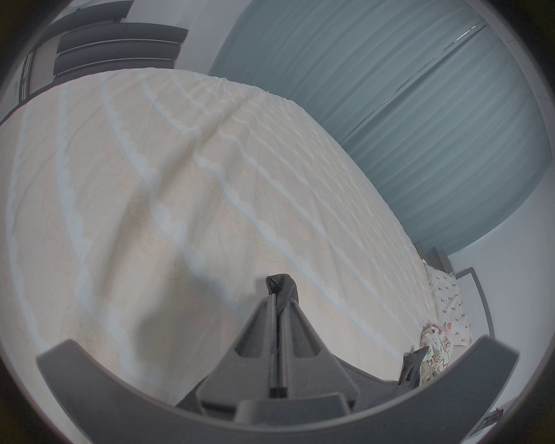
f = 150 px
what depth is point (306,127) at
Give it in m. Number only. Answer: 0.569
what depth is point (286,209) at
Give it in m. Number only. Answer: 0.200
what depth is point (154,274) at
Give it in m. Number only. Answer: 0.080
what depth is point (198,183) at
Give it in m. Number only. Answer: 0.134
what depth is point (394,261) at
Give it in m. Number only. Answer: 0.398
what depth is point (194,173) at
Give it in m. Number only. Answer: 0.139
